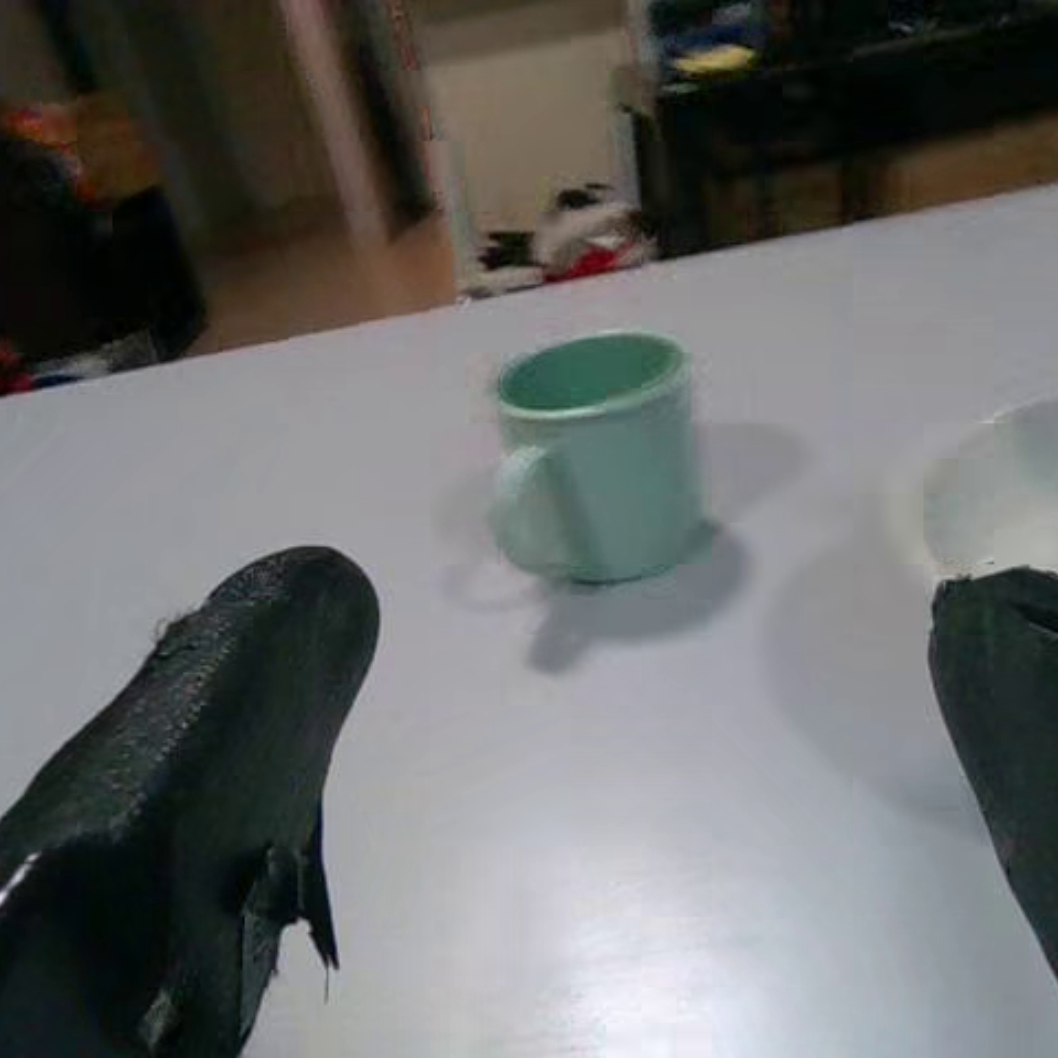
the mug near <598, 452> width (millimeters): 77
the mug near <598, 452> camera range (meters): 0.321
